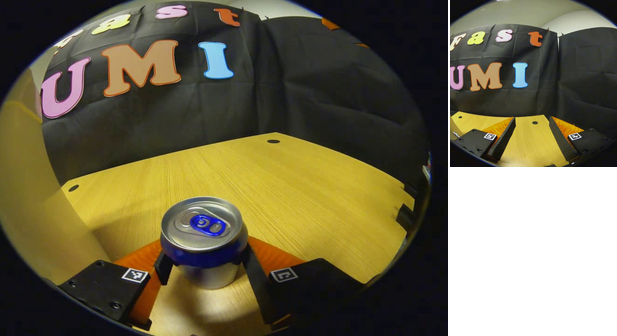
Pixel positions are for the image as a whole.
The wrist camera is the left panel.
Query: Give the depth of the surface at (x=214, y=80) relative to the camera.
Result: 541 millimeters
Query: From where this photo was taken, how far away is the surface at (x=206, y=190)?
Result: 308 millimeters
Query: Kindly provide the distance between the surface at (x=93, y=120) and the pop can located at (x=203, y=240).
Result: 637 millimeters
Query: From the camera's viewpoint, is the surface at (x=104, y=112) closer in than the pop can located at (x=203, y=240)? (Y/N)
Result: N
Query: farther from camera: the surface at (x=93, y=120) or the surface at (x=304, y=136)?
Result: the surface at (x=304, y=136)
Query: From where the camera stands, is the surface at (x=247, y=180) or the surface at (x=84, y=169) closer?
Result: the surface at (x=247, y=180)
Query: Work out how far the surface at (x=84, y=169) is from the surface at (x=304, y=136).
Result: 1095 millimeters
